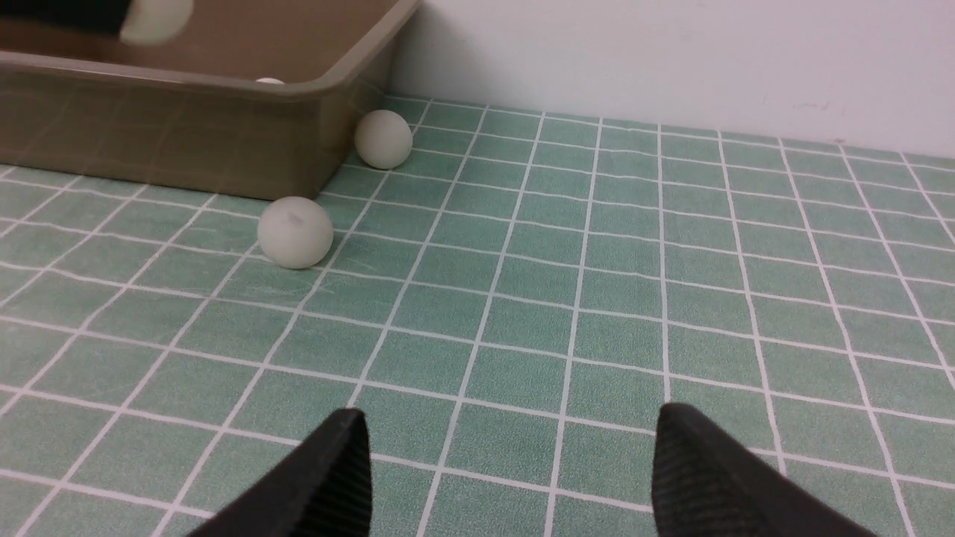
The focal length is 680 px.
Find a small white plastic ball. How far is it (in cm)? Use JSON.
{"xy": [296, 233], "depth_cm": 35.6}
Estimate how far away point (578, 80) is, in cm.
54.4
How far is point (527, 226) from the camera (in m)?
0.42
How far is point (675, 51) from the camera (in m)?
0.52
